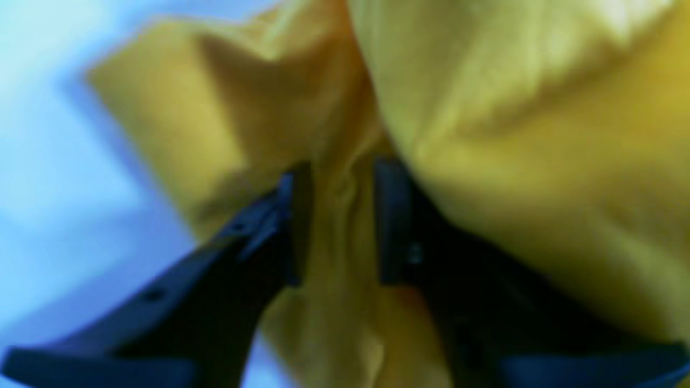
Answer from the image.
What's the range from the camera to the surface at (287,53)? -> 11 centimeters.
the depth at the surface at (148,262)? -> 12 centimeters.
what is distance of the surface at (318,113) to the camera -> 11 centimeters.
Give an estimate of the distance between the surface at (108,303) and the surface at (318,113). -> 11 centimeters.
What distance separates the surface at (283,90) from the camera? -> 11 centimeters.
